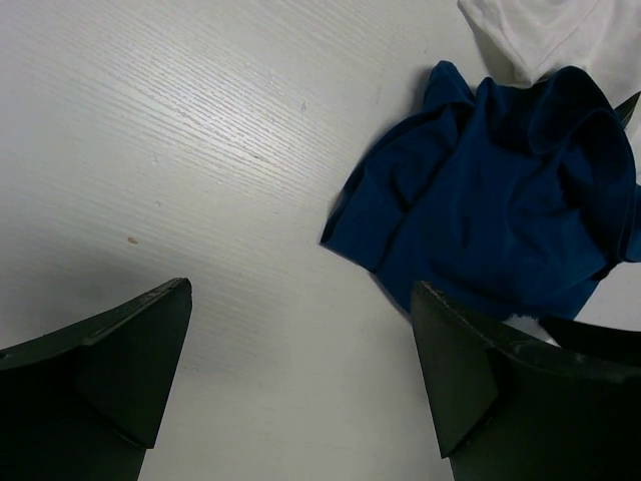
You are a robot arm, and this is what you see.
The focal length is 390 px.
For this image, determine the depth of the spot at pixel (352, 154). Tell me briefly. In camera coordinates, the spot at pixel (352, 154) has a depth of 12.2 inches.
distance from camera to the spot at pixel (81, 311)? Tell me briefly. The estimated depth of the spot at pixel (81, 311) from the camera is 10.0 inches.
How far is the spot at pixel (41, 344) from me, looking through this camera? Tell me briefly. From the viewpoint of this photo, the spot at pixel (41, 344) is 3.4 inches away.
